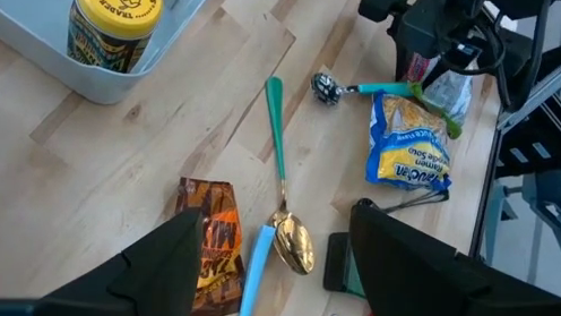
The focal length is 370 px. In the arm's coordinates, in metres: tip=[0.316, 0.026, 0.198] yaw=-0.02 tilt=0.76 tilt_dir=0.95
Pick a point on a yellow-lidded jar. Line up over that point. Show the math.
Yellow-lidded jar: pixel (114, 16)
Where the gripper would land: (132, 240)
Error right in the image: about -0.042 m
Error up in the image: about 0.120 m
Image right, in the arm's axes = (cos(yaw), sin(yaw)) = (cos(-0.02), sin(-0.02)) = (1.000, -0.020)
Image up, in the arm's axes = (-sin(yaw), cos(yaw)) = (0.020, 1.000)
Move = error right * image right + error up * image up = -0.042 * (1.000, -0.020) + 0.120 * (0.020, 1.000) = (-0.040, 0.121) m
New position = tip + move = (0.316, 0.026) + (-0.040, 0.121) = (0.276, 0.147) m
Length of the move = sqrt((-0.040)^2 + 0.121^2) = 0.127 m
Lined up to begin with (within 0.02 m)? 0.127 >= 0.02, so no
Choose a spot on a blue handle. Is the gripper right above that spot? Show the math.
Blue handle: pixel (256, 267)
Where the gripper would land: (132, 240)
Error right in the image: about 0.106 m
Error up in the image: about -0.022 m
Image right, in the arm's axes = (cos(yaw), sin(yaw)) = (cos(-0.02), sin(-0.02)) = (1.000, -0.020)
Image up, in the arm's axes = (-sin(yaw), cos(yaw)) = (0.020, 1.000)
Move = error right * image right + error up * image up = 0.106 * (1.000, -0.020) + (-0.022) * (0.020, 1.000) = (0.106, -0.024) m
New position = tip + move = (0.316, 0.026) + (0.106, -0.024) = (0.422, 0.002) m
Length of the move = sqrt(0.106^2 + (-0.024)^2) = 0.109 m
Lined up (within 0.02 m)? 0.109 >= 0.02, so no
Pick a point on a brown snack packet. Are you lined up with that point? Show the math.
Brown snack packet: pixel (208, 196)
Where the gripper would land: (132, 240)
Error right in the image: about 0.048 m
Error up in the image: about 0.034 m
Image right, in the arm's axes = (cos(yaw), sin(yaw)) = (cos(-0.02), sin(-0.02)) = (1.000, -0.020)
Image up, in the arm's axes = (-sin(yaw), cos(yaw)) = (0.020, 1.000)
Move = error right * image right + error up * image up = 0.048 * (1.000, -0.020) + 0.034 * (0.020, 1.000) = (0.049, 0.033) m
New position = tip + move = (0.316, 0.026) + (0.049, 0.033) = (0.365, 0.059) m
Length of the move = sqrt(0.049^2 + 0.033^2) = 0.059 m
Lined up (within 0.02 m)? 0.059 >= 0.02, so no
